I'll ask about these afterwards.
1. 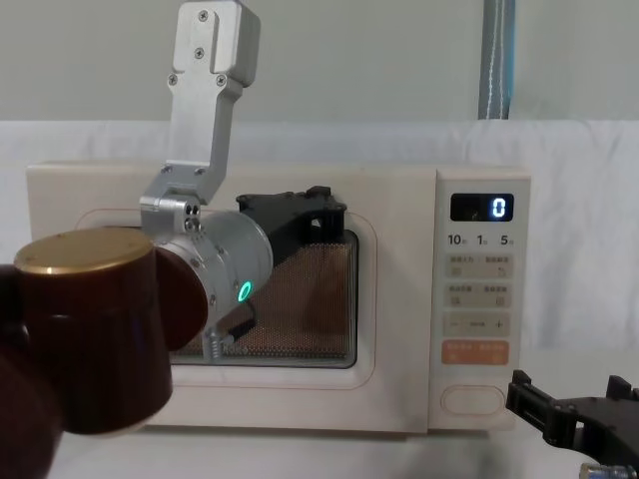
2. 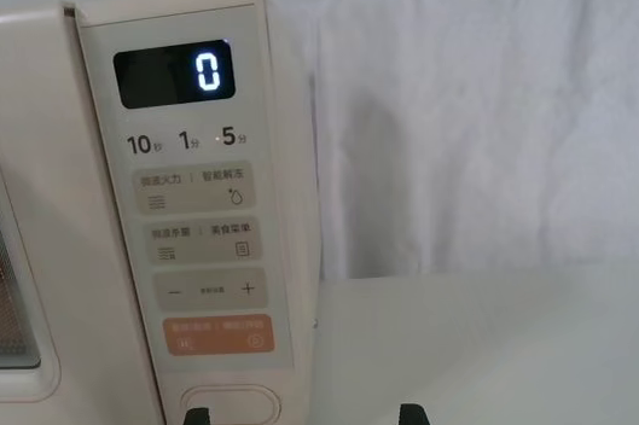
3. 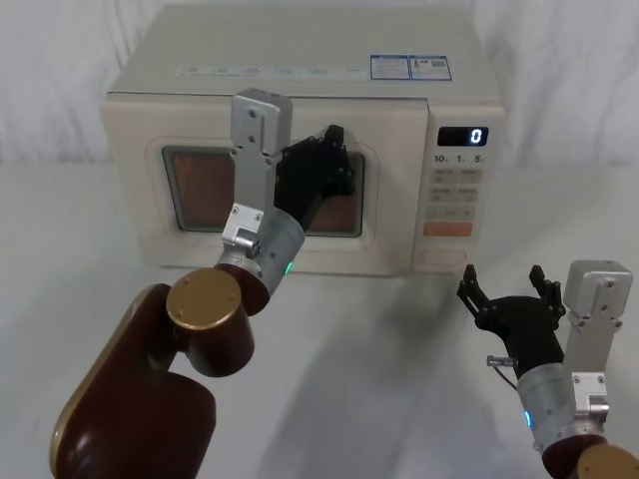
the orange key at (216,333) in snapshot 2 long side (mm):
58
